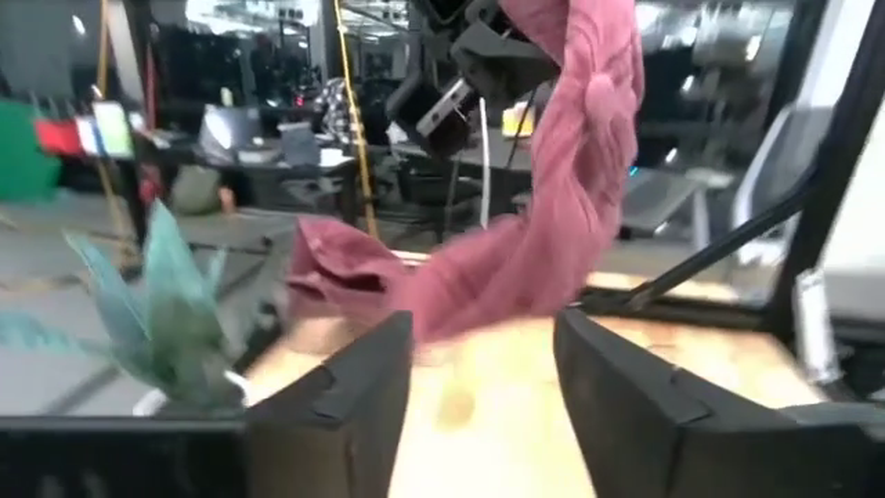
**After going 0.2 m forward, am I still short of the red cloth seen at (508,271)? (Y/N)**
N

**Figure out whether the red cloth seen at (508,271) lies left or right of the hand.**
right

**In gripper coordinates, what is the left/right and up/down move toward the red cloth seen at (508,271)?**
right 0.017 m, down 0.021 m

